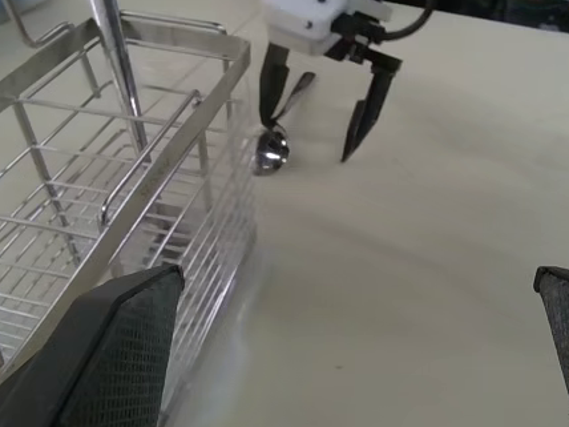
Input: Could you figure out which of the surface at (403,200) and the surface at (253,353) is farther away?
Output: surface at (403,200)
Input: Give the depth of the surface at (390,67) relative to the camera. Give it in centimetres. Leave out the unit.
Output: 37.7
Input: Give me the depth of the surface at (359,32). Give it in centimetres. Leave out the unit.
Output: 34.7
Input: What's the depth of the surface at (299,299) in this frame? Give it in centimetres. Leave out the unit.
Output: 31.5
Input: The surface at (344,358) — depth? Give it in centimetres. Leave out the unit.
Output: 28.4
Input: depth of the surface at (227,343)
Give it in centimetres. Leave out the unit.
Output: 29.0
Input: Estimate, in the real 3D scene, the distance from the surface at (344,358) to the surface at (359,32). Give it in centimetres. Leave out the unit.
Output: 20.8
